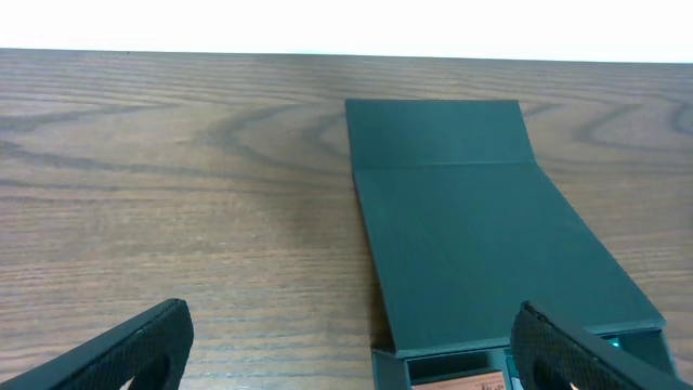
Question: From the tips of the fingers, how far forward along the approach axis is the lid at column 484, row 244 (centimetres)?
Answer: Roughly 17.0 centimetres ahead of the tips.

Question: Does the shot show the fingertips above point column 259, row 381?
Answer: Yes.

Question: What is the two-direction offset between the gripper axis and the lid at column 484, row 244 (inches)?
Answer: It's 4.4 inches right and 3.5 inches down.

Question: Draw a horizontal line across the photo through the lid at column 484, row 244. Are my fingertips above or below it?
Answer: The fingertips appear below the lid at column 484, row 244 in the photo.

